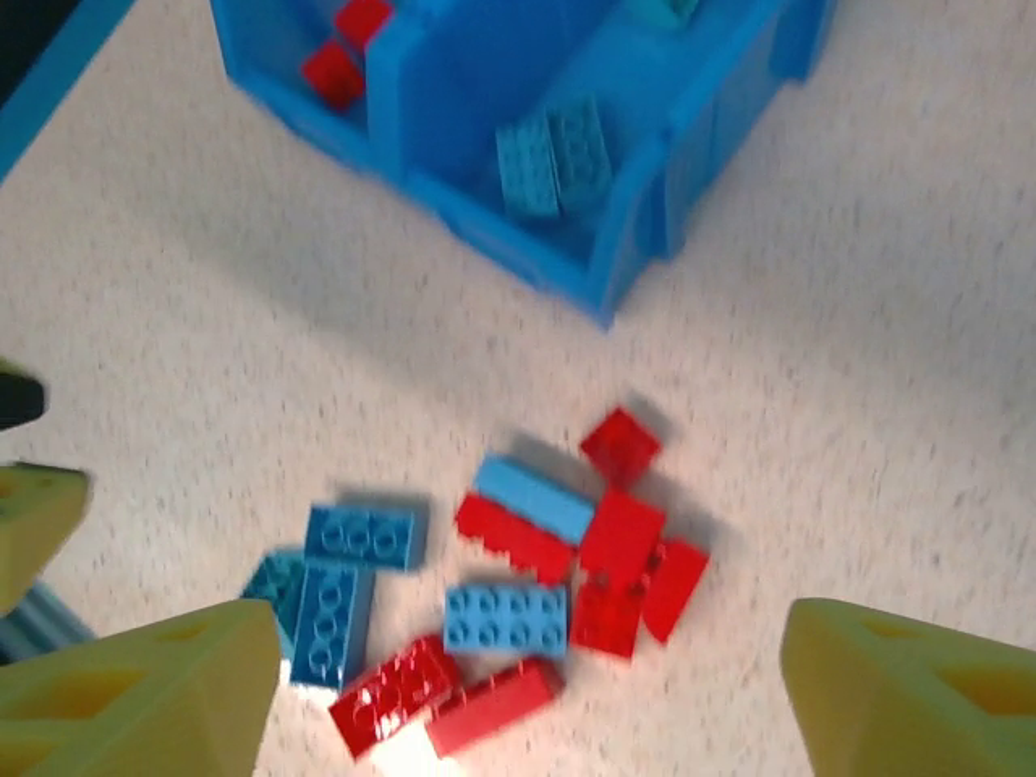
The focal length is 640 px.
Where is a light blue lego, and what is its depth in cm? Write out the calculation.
Position in the image: (382, 538)
Edge pixels: (307, 530), (425, 541)
Apparent size = √((425 − 307)² + (541 − 530)²) = 119 px
Actual size ≈ 6.8 cm
Distance = focal length × actual size ÷ apparent size = 640 × 6.8 ÷ 119 = 36.6 cm
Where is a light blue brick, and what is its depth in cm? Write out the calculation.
Position in the image: (279, 575)
Edge pixels: (241, 596), (299, 604)
Apparent size = √((299 − 241)² + (604 − 596)²) = 59 px
Actual size ≈ 3.3 cm
Distance = focal length × actual size ÷ apparent size = 640 × 3.3 ÷ 59 = 35.8 cm
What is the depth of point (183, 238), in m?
0.459
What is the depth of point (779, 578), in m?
0.312
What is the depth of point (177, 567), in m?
0.392
